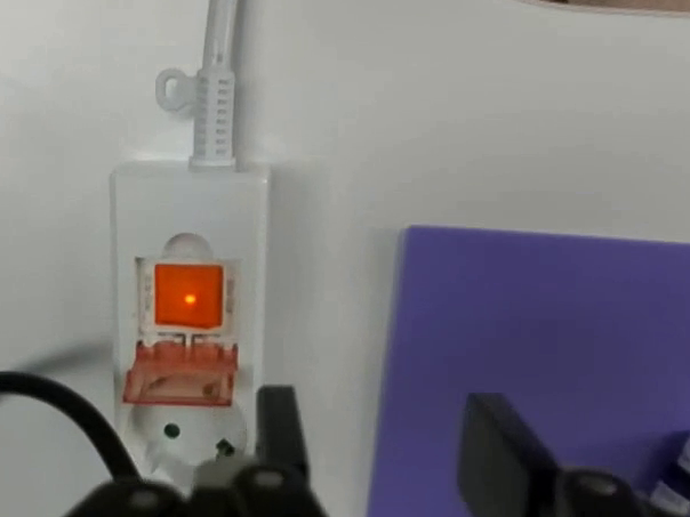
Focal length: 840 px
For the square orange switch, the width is 2.2cm.
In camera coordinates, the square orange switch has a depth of 26.5cm.
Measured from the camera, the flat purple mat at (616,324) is 30.2cm away.
